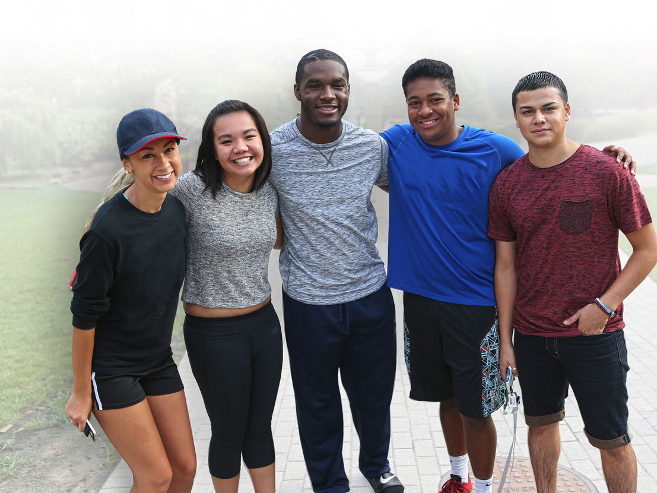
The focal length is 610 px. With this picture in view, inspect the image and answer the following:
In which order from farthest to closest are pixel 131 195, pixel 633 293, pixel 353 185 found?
pixel 633 293
pixel 353 185
pixel 131 195

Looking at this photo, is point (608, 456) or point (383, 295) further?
point (383, 295)

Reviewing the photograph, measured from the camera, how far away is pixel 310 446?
10.2 ft

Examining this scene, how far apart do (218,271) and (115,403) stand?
25.4 inches

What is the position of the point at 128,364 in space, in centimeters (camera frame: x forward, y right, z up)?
(236, -77, -45)

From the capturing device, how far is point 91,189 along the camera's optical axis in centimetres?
1753

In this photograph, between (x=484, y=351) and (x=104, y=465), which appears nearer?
(x=484, y=351)

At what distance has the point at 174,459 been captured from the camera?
8.29 feet

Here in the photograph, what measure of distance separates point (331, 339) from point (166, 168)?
113 centimetres

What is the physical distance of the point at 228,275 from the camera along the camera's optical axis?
2.57m

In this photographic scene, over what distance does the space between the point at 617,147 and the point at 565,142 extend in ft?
0.85

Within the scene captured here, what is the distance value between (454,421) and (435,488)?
510mm

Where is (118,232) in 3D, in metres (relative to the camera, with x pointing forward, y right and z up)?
(2.22, -0.76, 0.05)

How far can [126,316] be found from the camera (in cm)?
232

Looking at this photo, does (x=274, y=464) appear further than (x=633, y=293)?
No

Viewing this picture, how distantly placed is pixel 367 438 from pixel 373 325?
0.69 meters

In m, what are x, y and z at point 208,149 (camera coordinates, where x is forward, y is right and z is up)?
(2.59, -0.51, 0.41)

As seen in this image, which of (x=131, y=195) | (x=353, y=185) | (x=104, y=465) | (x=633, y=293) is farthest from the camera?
(x=633, y=293)

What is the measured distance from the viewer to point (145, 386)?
2448 millimetres

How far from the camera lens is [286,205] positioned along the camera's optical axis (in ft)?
9.18

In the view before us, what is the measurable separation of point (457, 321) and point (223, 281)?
1059 mm

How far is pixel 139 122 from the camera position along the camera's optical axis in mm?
2301

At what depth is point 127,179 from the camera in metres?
2.49
